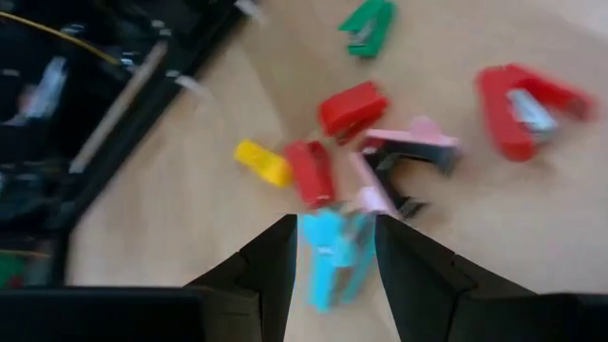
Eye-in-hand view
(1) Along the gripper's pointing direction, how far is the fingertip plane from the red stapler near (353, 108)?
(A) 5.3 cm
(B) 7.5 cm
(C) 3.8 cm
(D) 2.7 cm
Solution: B
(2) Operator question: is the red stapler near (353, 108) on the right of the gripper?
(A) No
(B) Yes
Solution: B
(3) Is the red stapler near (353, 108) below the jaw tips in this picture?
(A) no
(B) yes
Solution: A
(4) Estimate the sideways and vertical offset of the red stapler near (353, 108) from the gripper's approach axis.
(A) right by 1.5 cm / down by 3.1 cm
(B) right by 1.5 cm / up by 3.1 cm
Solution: B
